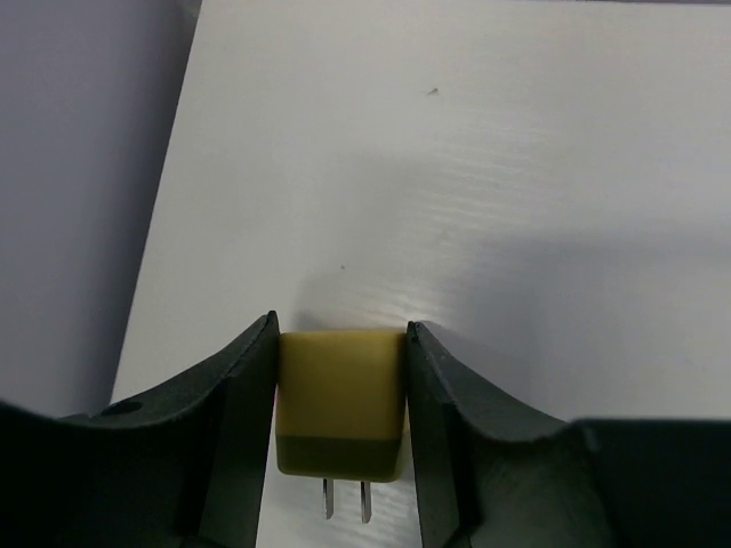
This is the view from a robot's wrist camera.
<question>The yellow two-pronged block @ x=340, y=404 and the spot at x=251, y=172: which one is nearer to the camera?</question>
<answer>the yellow two-pronged block @ x=340, y=404</answer>
<question>Let me check the distance from the yellow two-pronged block @ x=340, y=404 to the spot at x=262, y=373.</question>
<answer>approx. 0.026 m</answer>
<question>What's the depth to the spot at x=303, y=501?</question>
<answer>approx. 0.163 m</answer>
<question>Can you tell how far the spot at x=107, y=305 is from the camera?</question>
<answer>approx. 0.192 m</answer>
<question>From this vantage point, how far off is the spot at x=173, y=169?</question>
<answer>approx. 0.192 m</answer>
<question>What distance is there between the spot at x=107, y=305 and the spot at x=173, y=169?</question>
<answer>approx. 0.065 m</answer>
